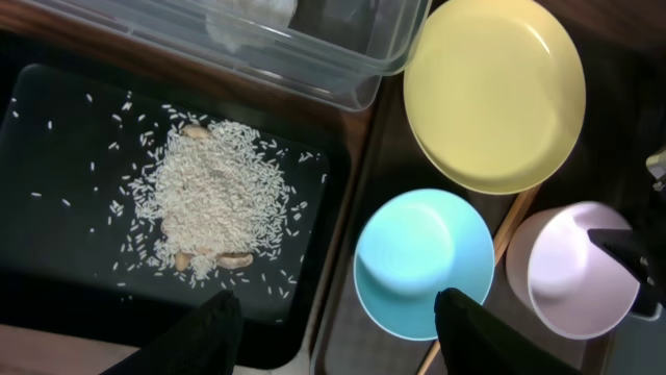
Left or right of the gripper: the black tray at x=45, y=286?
left
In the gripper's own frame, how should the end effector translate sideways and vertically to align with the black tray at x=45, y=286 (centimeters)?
left 22.4, down 11.0
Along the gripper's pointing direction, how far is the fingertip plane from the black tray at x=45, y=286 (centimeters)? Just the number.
12.7
